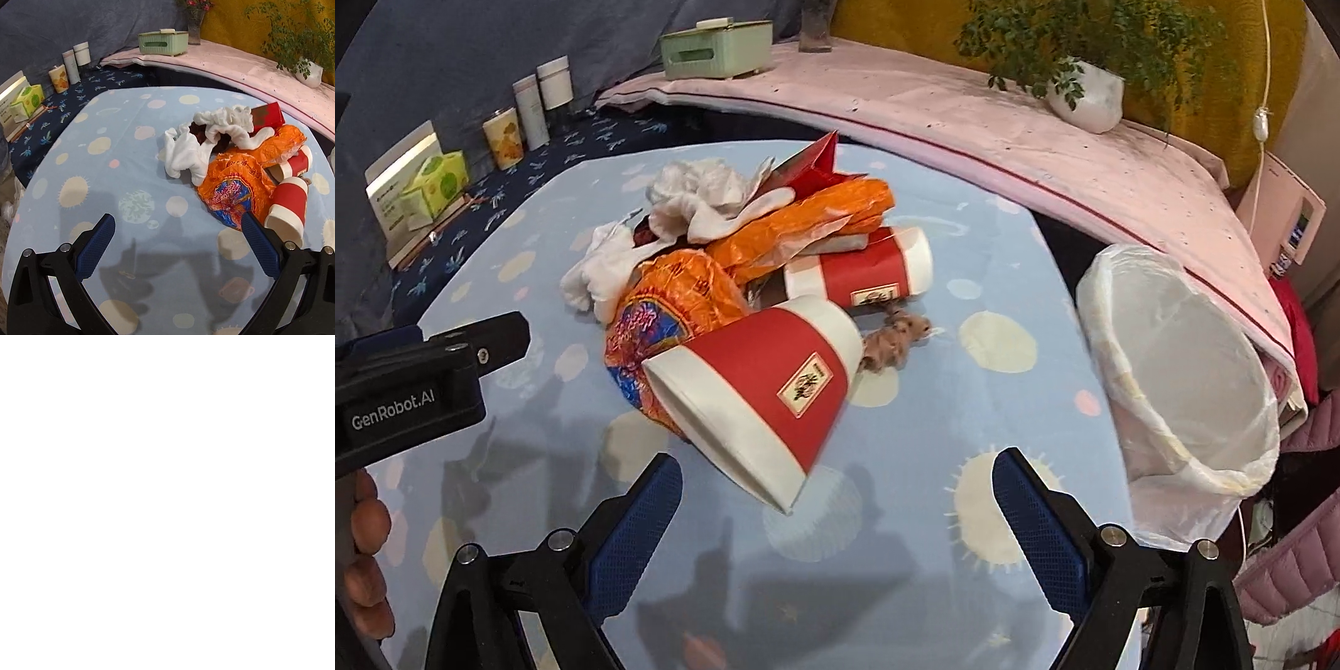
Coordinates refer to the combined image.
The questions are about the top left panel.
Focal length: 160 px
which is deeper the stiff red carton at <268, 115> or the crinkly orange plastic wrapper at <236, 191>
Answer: stiff red carton
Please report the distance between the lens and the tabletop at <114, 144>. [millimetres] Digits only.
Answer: 290
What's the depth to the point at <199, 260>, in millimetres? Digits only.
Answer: 160
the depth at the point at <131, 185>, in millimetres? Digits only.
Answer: 231
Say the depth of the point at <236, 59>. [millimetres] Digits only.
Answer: 571
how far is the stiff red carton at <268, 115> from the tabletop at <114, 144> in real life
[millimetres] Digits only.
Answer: 281
